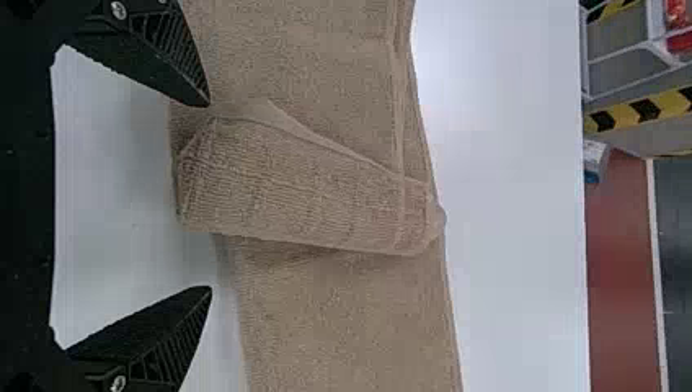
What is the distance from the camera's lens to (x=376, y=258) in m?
0.26

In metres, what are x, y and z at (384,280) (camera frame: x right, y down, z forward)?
(0.025, 0.063, 0.263)

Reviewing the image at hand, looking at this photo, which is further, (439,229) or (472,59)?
(472,59)

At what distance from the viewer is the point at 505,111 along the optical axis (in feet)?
1.21

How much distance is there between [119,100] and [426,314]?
0.832 feet

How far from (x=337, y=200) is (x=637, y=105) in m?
2.19

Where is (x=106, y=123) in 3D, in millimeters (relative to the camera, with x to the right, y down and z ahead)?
(-135, -39, 193)

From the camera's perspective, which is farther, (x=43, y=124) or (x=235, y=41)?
(x=235, y=41)

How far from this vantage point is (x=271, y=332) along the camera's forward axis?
0.718ft

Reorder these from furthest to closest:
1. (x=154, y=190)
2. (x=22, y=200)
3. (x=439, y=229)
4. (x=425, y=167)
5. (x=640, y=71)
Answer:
(x=640, y=71) → (x=425, y=167) → (x=439, y=229) → (x=154, y=190) → (x=22, y=200)

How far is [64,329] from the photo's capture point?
0.576ft

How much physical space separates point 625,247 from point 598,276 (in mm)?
393

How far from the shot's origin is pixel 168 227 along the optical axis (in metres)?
0.20

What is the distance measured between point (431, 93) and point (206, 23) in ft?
0.63

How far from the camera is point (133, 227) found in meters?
0.20

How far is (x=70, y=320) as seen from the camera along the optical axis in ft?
0.58

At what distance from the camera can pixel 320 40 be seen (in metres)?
0.25

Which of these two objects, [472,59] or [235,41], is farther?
[472,59]

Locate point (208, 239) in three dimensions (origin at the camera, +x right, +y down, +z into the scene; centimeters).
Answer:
(-8.6, 2.7, 21.3)

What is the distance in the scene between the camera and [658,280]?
2.31m

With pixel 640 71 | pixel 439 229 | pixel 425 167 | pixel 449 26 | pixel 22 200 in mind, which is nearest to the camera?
pixel 22 200

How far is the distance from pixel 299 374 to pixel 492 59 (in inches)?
13.53

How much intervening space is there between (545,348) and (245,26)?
0.40 m
